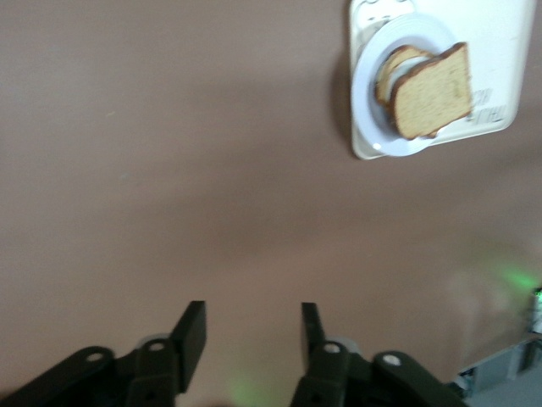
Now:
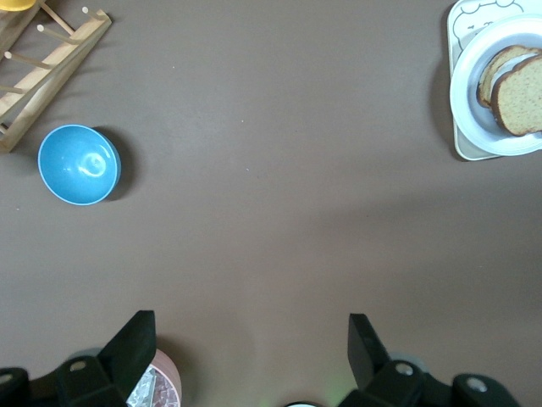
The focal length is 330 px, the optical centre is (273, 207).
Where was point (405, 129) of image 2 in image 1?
[306, 126]
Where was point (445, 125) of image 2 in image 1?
[344, 122]
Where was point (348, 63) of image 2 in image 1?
[245, 45]
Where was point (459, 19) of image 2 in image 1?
[361, 7]
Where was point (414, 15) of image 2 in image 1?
out of view
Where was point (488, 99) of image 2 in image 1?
[385, 100]
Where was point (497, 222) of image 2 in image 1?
[385, 215]
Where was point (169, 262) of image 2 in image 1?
[20, 300]
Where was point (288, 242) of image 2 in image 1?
[181, 255]
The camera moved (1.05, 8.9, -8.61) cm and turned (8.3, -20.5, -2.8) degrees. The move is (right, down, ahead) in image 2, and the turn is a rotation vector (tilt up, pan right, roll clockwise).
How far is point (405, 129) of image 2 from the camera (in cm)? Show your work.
In image 1: (306, 126)
Lens distortion: small
Without the rotation = (306, 126) rotated by (-8.3, 20.5, 2.8) degrees = (436, 175)
Disparity in y = 175 − 129 = 46 px
Pixels from centre = 175 − 207 = -32 px
Depth = (focal length × move down − pixels from centre × move ahead) / disparity = (330 × 8.9 − (-32) × (-8.61)) / 46 = (2937 − 275.52) / 46 = 2661.48 / 46 = 57.9 cm
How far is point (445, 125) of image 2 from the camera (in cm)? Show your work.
In image 1: (344, 122)
Lens distortion: small
Without the rotation = (344, 122) rotated by (-8.3, 20.5, 2.8) degrees = (484, 170)
Disparity in y = 170 − 125 = 45 px
Pixels from centre = 170 − 207 = -37 px
Depth = (focal length × move down − pixels from centre × move ahead) / disparity = (330 × 8.9 − (-37) × (-8.61)) / 45 = (2937 − 318.57) / 45 = 2618.43 / 45 = 58.2 cm
